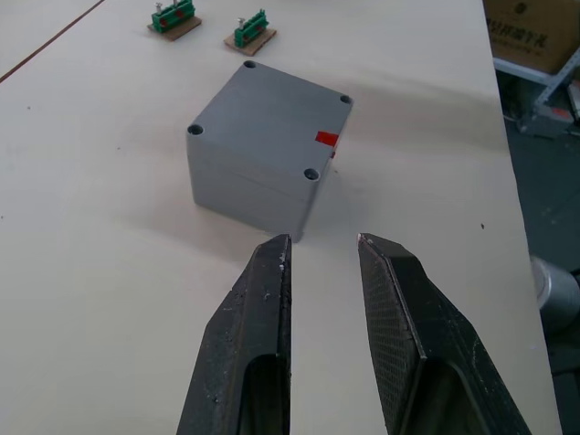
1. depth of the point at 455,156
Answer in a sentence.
The estimated depth of the point at 455,156 from the camera is 29.5 cm.
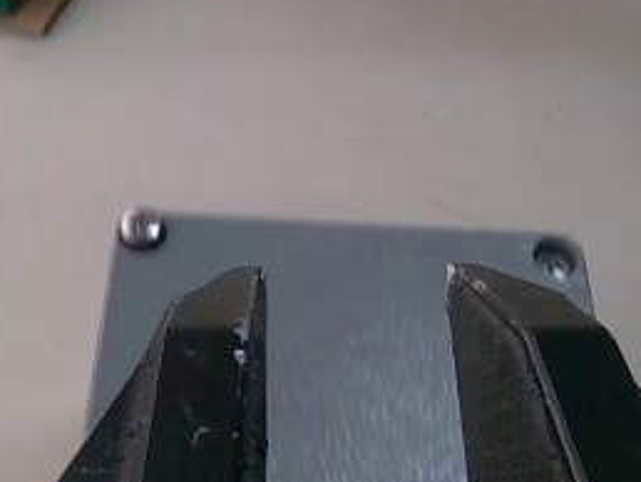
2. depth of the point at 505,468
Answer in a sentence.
The estimated depth of the point at 505,468 from the camera is 7.8 cm.
